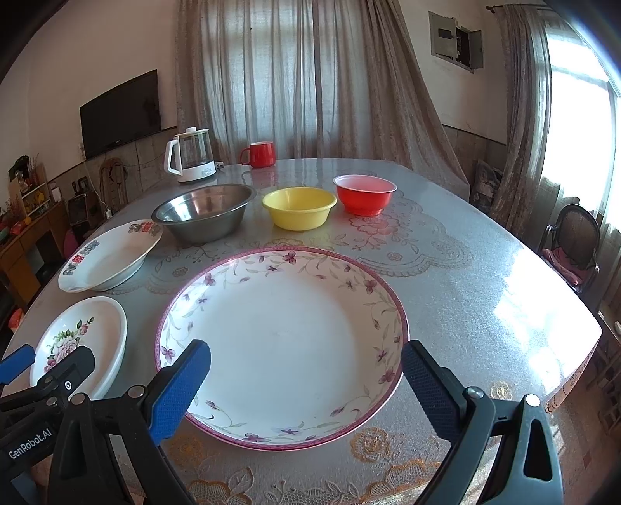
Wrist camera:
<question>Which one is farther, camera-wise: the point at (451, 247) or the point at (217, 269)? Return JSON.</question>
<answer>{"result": "point at (451, 247)"}</answer>
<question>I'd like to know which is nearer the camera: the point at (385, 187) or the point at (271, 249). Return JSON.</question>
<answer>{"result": "point at (271, 249)"}</answer>
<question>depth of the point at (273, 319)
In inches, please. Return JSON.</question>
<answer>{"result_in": 8.4}</answer>
